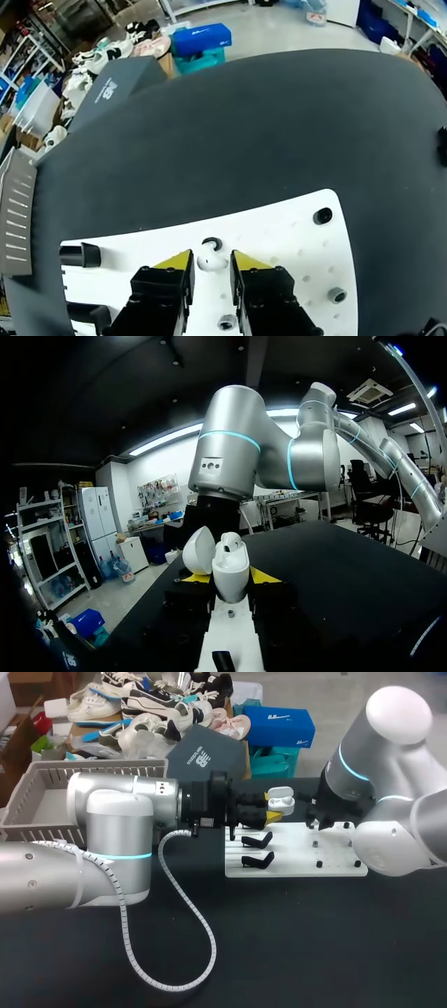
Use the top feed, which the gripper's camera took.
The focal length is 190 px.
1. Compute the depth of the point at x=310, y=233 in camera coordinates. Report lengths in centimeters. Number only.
11.7
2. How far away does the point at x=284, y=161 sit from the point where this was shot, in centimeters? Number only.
15.0
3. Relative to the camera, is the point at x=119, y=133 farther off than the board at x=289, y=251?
Yep
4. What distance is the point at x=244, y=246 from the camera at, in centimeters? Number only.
12.2
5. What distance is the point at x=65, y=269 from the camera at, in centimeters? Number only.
13.7
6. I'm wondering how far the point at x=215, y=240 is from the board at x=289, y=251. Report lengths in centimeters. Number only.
5.2
